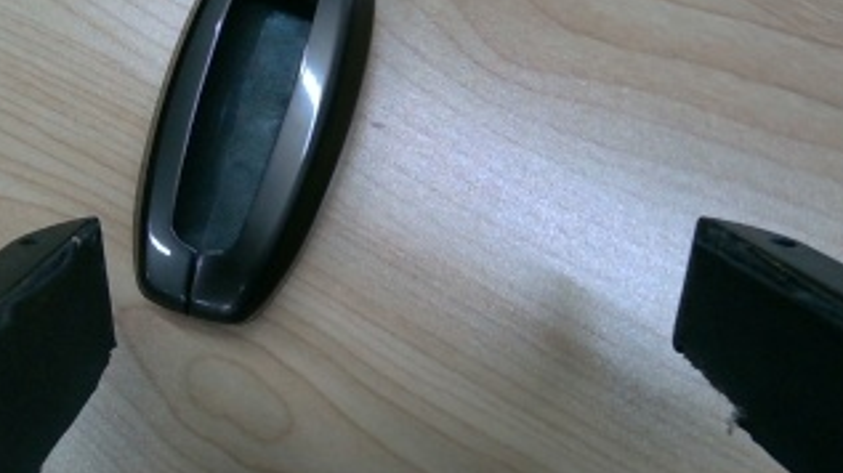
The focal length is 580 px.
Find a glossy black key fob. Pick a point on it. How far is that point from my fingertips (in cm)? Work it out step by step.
Where the fingertips would meet: at (385, 235), depth ~ 11.2 cm
Glossy black key fob: at (259, 94), depth ~ 12.4 cm
Forward = object depth - fingertip depth = 12.4 - 11.2 = 1.2 cm
Right of the fingertips ~ -2.6 cm
Down from the fingertips ~ -3.0 cm
Total distance = sqrt(forward**2 + right**2 + down**2) = sqrt(1.2**2 + (-2.6)**2 + (-3.0)**2) = 4.1 cm
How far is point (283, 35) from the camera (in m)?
0.127
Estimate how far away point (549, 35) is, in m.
0.134
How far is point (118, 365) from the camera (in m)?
0.125
